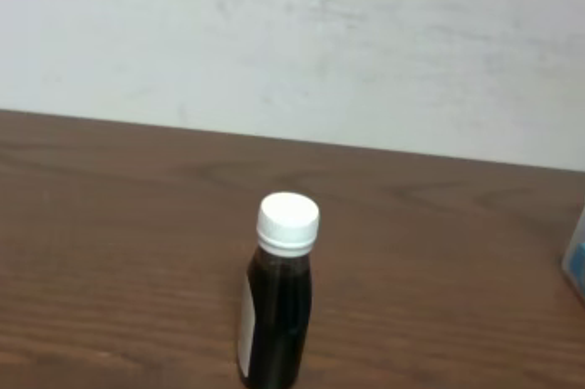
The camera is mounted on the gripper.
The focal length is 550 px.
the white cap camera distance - 0.259 m.
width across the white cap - 0.028 m.
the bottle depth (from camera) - 0.276 m.
